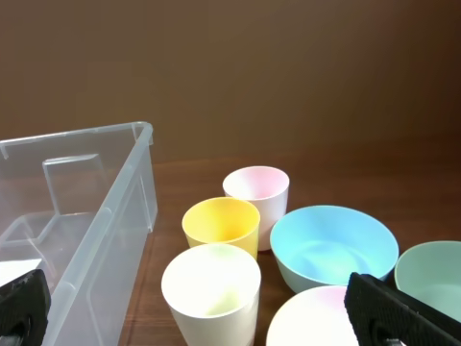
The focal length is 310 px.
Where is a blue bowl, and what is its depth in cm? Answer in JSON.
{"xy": [330, 241], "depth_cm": 36.4}
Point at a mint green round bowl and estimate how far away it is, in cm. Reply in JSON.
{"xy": [454, 274], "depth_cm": 28.9}
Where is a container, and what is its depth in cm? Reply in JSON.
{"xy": [40, 202], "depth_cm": 50.3}
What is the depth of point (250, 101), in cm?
57.6
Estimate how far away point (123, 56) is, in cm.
54.8
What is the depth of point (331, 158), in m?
0.561
